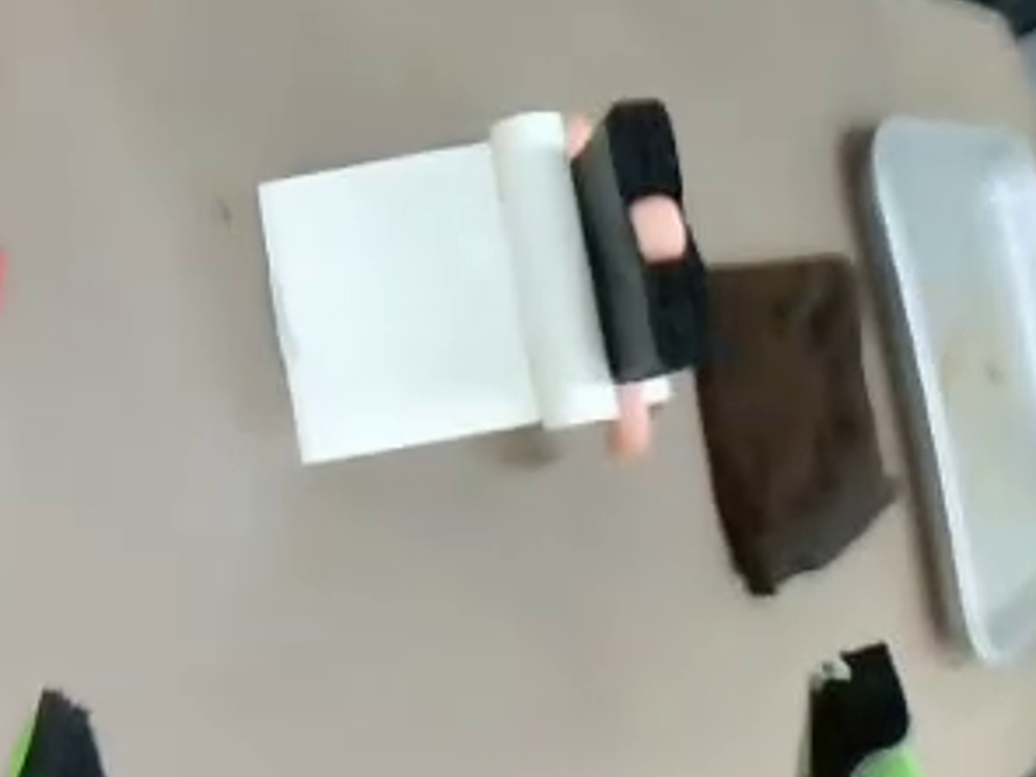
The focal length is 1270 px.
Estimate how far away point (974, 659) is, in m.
0.752
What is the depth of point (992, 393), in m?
0.844
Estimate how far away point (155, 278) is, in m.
0.422
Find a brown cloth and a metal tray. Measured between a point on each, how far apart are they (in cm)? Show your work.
Brown cloth: pixel (803, 488), depth ≈ 62.8 cm
Metal tray: pixel (1002, 428), depth ≈ 84.2 cm
Difference in the image plane ≈ 24.2 cm
Depth difference = 84.2 - 62.8 = 21.4 cm
Total distance = √(difference in the image plane² + depth difference²) = √(24.2² + 21.4²) = 32.3 cm
